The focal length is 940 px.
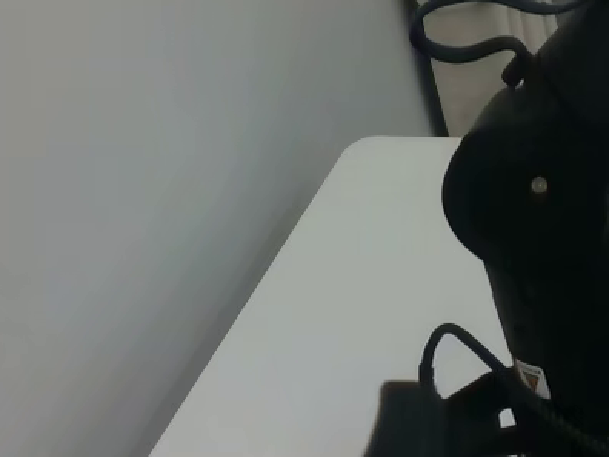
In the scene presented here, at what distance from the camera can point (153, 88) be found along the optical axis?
881 mm

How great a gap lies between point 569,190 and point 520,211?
0.76 inches

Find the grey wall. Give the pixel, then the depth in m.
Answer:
(82, 170), 0.803 m

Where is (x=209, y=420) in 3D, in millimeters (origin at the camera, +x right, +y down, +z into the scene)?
(-77, 157, 771)

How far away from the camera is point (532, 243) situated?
1.128 feet

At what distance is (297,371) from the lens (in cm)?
77.6

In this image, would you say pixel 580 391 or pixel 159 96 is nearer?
pixel 580 391

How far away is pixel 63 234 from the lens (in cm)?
78.9

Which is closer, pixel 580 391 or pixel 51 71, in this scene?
pixel 580 391

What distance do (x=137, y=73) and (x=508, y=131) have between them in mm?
580

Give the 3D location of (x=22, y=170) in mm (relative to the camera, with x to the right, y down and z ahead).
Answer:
(-218, -45, 746)

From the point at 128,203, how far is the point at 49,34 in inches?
6.59

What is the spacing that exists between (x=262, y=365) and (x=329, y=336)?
0.203 feet

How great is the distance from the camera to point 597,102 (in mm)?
314

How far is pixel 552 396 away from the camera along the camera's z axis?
0.385 metres

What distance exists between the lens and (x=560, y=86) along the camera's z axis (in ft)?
1.059

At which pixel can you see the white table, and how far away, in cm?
(342,325), 79.4 cm

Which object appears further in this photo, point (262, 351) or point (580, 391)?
point (262, 351)

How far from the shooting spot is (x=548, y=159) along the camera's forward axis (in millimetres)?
328
